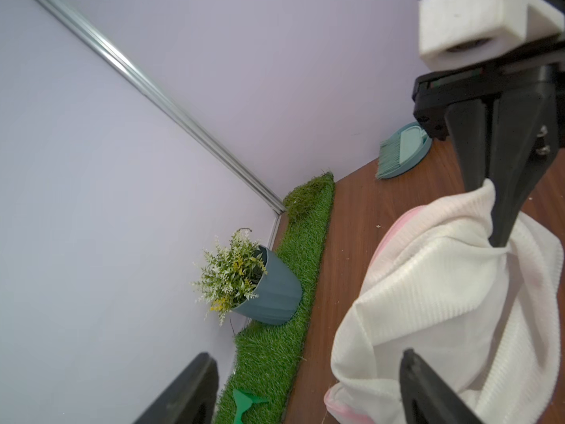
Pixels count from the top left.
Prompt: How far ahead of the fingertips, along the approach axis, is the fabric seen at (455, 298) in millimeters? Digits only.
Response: 34

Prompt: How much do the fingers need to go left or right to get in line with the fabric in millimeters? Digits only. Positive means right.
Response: 73

